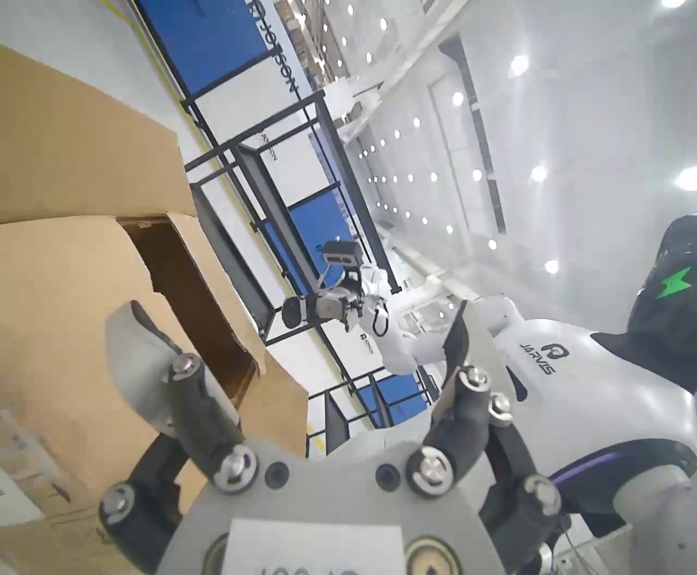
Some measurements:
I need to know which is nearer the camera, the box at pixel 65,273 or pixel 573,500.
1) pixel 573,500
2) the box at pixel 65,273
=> 2
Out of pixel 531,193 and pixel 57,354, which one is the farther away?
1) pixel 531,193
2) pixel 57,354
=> 1
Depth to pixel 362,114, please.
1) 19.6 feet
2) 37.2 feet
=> 1
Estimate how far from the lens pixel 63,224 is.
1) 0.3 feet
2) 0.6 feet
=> 2
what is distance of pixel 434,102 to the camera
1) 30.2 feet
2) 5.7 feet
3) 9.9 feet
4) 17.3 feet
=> 4
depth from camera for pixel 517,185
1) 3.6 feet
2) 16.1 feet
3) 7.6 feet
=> 2
